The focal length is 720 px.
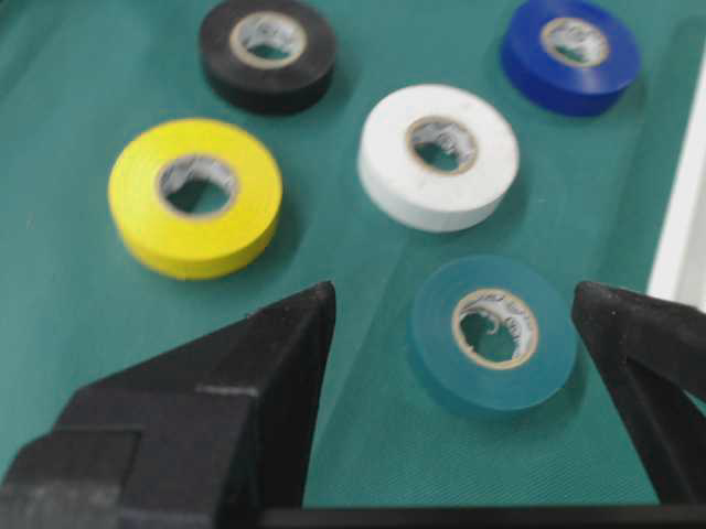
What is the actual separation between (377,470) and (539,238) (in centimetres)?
14.3

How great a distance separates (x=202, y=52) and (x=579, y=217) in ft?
0.678

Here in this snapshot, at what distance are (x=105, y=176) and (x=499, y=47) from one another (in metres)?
0.231

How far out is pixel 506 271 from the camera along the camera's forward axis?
32.0cm

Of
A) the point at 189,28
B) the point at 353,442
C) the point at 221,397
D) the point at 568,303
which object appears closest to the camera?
the point at 221,397

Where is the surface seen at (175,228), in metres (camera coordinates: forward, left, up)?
(0.307, 0.074, 0.020)

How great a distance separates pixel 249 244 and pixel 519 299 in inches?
4.72

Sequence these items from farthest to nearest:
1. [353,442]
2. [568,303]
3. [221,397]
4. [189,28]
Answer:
[189,28]
[568,303]
[353,442]
[221,397]

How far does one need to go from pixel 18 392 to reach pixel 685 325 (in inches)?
9.91

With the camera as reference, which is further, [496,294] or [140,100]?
[140,100]

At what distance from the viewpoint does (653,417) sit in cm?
13.3

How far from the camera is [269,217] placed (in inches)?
12.45

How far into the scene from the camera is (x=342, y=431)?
0.294 metres

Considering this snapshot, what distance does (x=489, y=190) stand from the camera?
0.339 metres

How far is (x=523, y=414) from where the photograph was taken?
0.308m

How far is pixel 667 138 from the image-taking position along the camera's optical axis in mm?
396

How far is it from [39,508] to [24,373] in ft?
0.790

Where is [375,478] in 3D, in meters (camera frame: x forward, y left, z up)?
(0.287, -0.011, -0.082)

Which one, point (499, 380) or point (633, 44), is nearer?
point (499, 380)

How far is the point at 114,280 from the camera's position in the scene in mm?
311

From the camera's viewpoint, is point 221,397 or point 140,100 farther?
point 140,100

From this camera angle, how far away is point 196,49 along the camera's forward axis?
0.380 metres

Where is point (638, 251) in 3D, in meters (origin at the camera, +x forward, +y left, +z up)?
(0.357, -0.144, 0.012)
